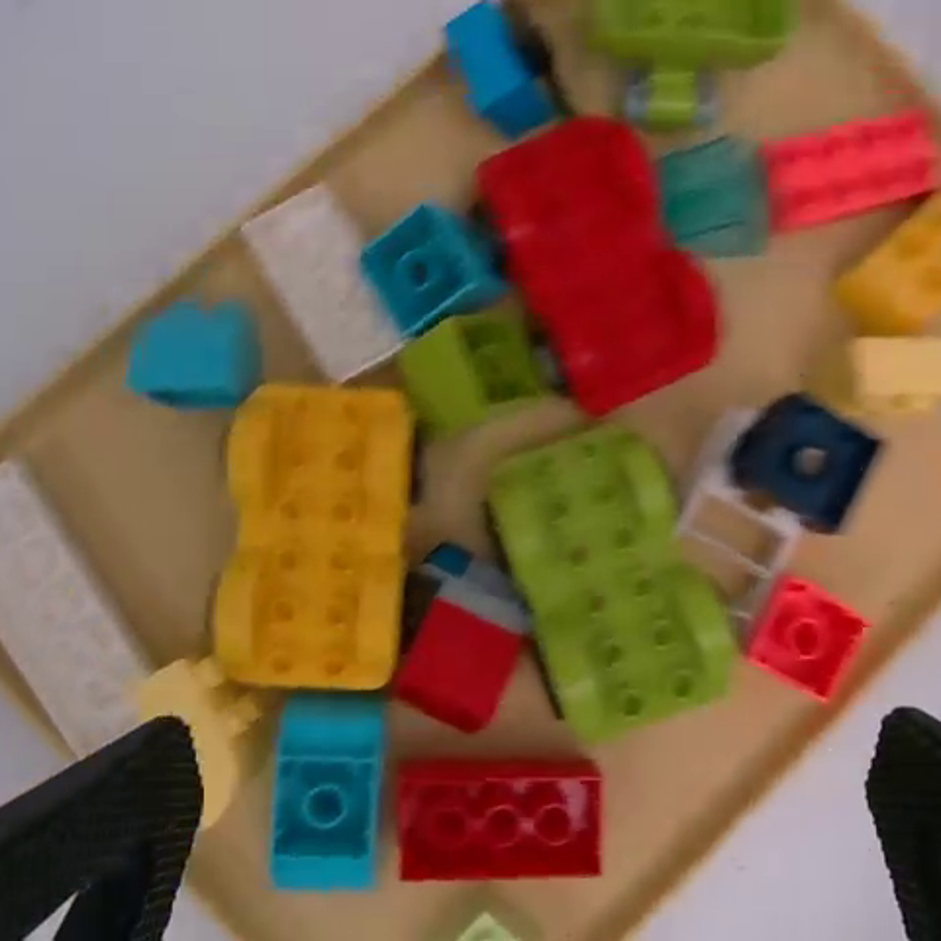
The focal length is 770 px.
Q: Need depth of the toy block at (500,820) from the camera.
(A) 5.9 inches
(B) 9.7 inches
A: B
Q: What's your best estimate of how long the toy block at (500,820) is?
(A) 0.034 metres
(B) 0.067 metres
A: B
